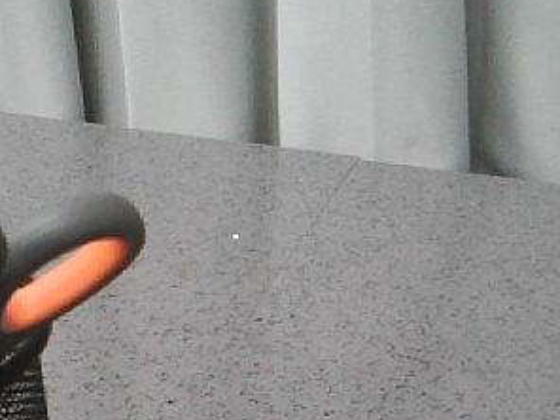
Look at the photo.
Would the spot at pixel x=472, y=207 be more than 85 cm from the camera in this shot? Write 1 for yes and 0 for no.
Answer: 0
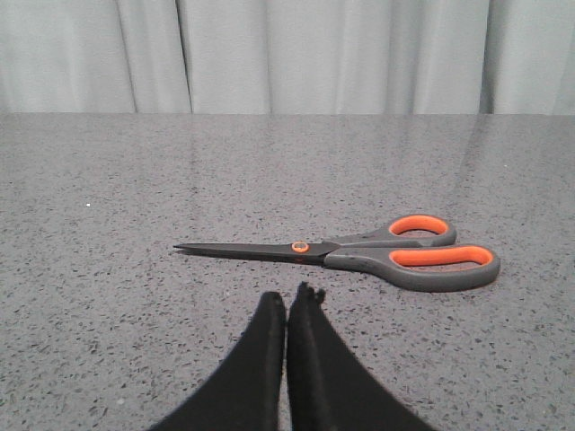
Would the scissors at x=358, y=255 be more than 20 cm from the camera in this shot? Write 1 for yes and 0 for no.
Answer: 1
